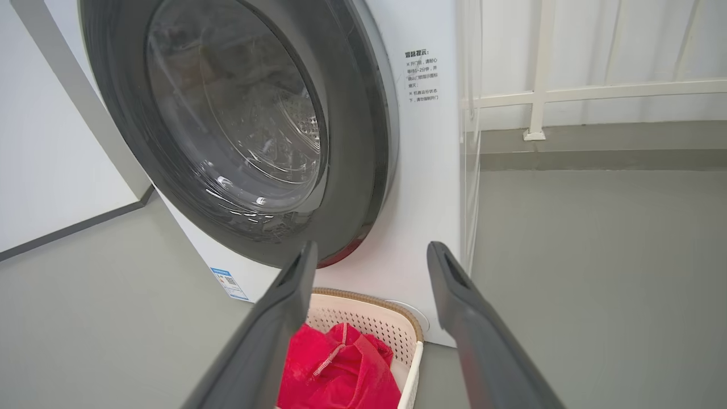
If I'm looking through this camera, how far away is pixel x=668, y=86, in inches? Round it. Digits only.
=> 30
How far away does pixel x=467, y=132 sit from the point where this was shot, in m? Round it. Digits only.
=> 0.32
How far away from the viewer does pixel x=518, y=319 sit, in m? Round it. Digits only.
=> 0.51
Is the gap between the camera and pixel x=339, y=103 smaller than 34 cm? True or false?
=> true
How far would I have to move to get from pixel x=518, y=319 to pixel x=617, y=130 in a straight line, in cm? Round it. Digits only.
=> 82
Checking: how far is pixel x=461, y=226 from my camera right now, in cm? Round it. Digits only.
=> 33
